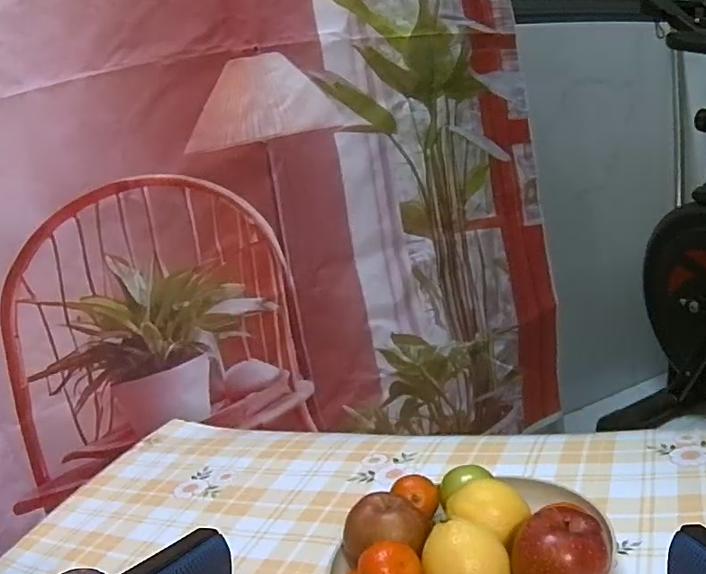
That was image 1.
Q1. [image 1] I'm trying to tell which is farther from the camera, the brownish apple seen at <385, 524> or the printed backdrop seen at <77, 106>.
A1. The printed backdrop.

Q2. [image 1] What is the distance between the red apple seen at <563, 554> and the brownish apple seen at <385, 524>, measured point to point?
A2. 12.3 centimetres.

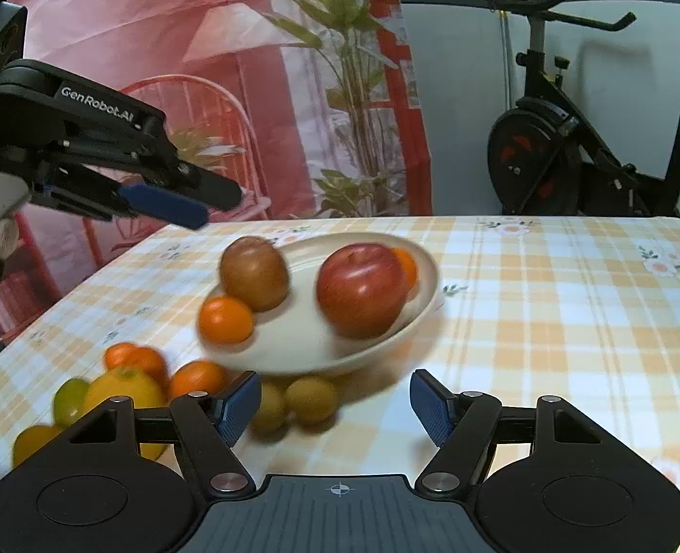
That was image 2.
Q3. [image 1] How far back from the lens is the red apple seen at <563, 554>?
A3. 35.4 centimetres.

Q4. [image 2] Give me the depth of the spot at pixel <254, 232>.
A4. 50.6 centimetres.

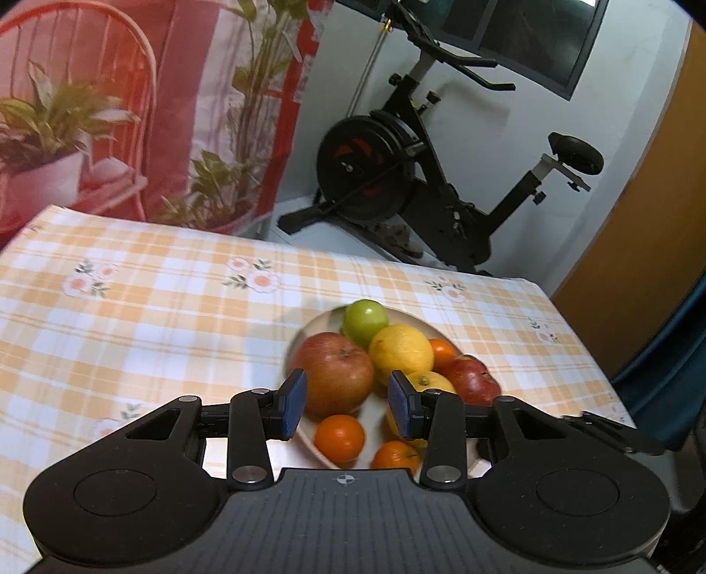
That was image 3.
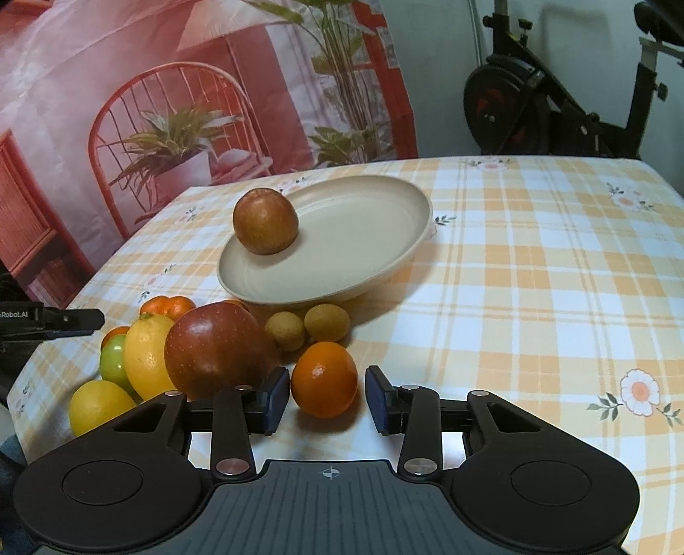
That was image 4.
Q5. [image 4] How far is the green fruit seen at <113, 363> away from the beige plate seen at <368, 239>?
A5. 23.7 centimetres.

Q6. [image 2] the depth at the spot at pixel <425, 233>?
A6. 39.4 centimetres.

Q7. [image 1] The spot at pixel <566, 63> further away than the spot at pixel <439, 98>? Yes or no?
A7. Yes.

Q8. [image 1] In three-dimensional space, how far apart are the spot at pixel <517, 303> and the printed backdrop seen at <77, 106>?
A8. 78.9 centimetres.

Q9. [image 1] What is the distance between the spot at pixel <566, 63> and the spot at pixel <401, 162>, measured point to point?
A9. 74.7 centimetres.

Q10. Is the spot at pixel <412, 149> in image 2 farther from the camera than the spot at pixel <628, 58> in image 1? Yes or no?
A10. No.

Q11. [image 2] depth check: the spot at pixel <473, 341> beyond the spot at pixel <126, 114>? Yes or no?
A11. Yes.

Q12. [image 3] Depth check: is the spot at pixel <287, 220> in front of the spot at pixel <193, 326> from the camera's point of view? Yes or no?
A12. No.

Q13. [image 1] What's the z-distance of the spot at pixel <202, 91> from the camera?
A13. 85.4 centimetres.

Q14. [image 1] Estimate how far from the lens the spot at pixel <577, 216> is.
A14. 157.7 centimetres.

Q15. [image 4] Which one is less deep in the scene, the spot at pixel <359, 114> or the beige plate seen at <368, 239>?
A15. The beige plate seen at <368, 239>.

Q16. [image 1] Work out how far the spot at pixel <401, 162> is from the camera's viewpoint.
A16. 102.4 centimetres.

